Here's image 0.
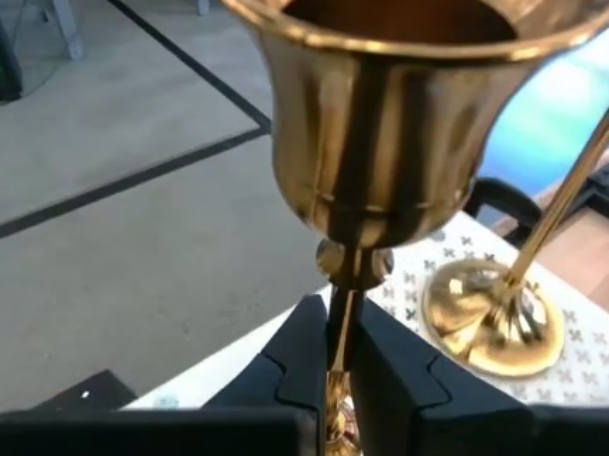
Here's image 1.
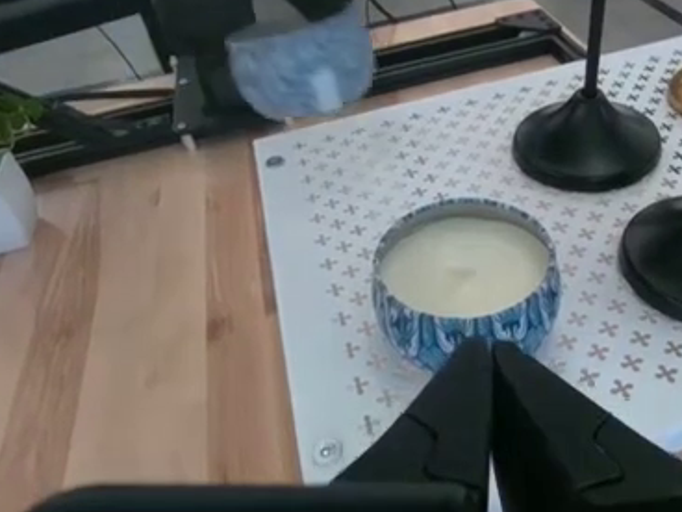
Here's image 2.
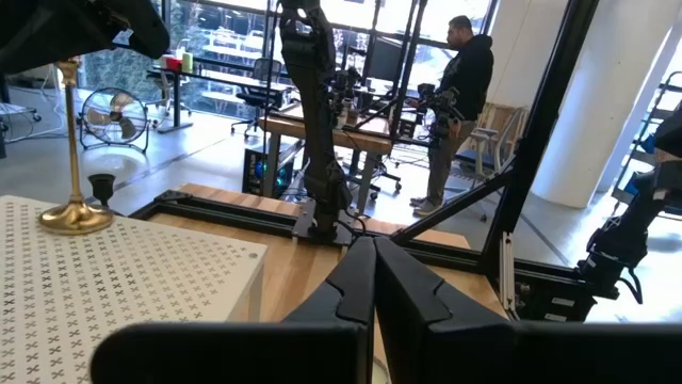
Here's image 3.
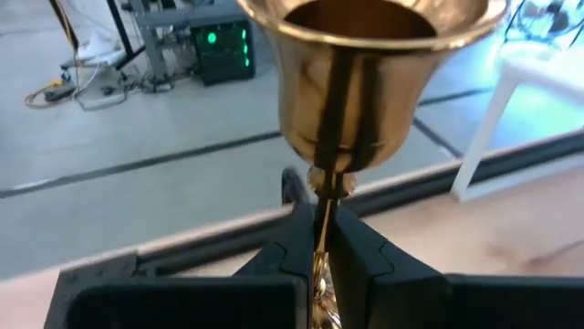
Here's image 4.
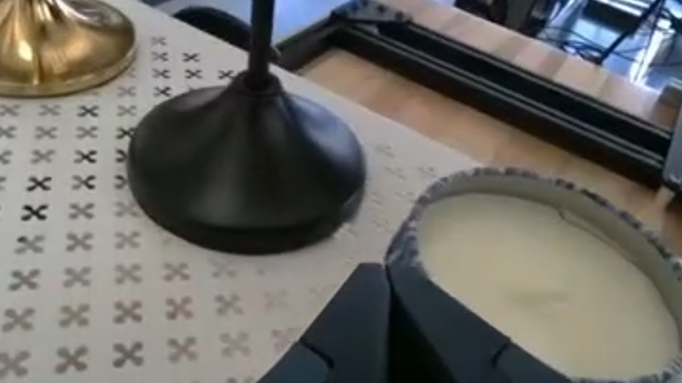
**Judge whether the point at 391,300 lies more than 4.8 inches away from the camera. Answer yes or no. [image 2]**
No.

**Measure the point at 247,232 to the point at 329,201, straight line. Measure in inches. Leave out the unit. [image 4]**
1.0

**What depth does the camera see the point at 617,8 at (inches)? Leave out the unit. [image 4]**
106.7

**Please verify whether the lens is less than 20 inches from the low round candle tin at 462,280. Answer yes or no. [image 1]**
Yes.

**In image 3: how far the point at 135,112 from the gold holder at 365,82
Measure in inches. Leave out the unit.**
97.1

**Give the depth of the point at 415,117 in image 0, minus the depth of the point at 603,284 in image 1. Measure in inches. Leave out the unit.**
-6.0

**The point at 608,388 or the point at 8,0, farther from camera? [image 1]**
point at 8,0

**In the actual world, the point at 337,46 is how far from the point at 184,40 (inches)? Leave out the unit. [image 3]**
116.5

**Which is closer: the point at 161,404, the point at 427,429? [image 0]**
point at 427,429

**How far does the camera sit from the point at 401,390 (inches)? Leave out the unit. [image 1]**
7.8

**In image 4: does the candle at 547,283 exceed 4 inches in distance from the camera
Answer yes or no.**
Yes.

